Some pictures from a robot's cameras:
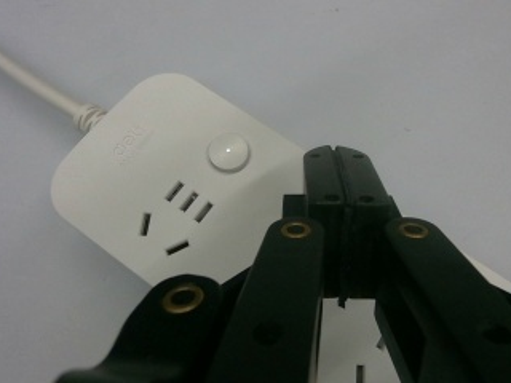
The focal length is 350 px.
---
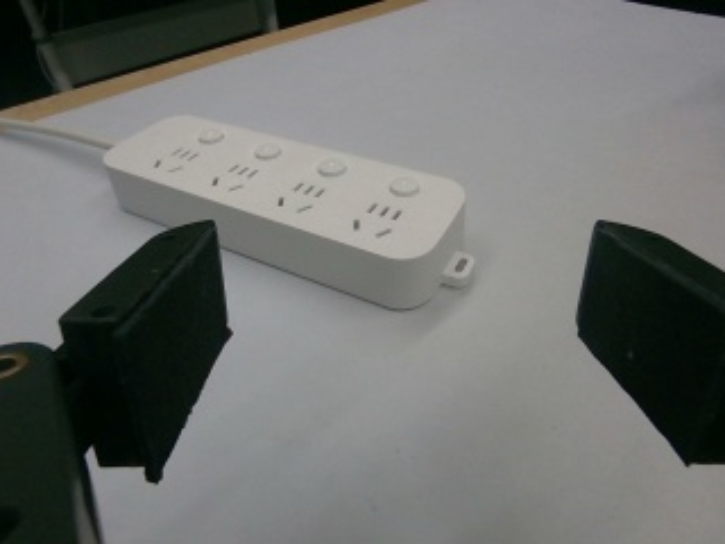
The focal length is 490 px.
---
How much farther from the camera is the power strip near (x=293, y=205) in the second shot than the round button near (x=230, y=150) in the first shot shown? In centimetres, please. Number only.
11.6
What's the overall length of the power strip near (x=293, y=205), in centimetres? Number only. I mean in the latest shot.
20.6
